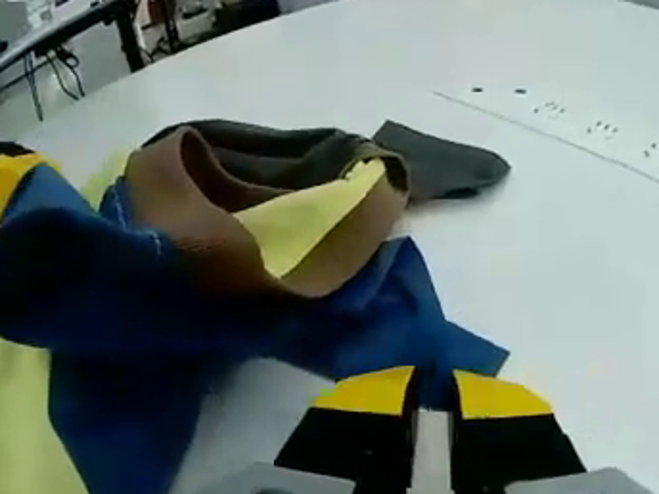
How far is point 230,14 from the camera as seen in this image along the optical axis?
2277mm

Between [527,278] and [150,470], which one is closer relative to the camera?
[150,470]

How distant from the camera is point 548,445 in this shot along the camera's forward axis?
2.67 inches

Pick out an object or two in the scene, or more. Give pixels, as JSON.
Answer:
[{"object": "garment", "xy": [196, 253]}]

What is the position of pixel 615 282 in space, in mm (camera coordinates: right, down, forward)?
(118, 20, 139)

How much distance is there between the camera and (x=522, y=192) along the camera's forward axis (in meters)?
0.19

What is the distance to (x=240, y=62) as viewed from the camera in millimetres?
454

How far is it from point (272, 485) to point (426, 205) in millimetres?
162

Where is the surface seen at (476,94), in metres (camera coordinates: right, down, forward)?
(0.112, -0.117, 0.281)

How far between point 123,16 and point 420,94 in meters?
0.67

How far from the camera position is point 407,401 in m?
0.10

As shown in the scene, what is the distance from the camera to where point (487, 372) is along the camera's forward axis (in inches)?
4.94

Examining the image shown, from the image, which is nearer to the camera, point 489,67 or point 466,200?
point 466,200

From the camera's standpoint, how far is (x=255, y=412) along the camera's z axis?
13.6 centimetres

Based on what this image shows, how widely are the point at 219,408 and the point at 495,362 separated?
0.328 ft

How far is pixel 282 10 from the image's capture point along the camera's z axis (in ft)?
7.18

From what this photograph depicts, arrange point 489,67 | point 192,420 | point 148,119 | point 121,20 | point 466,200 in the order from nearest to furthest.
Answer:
1. point 192,420
2. point 466,200
3. point 489,67
4. point 148,119
5. point 121,20

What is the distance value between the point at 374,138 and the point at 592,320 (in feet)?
0.56
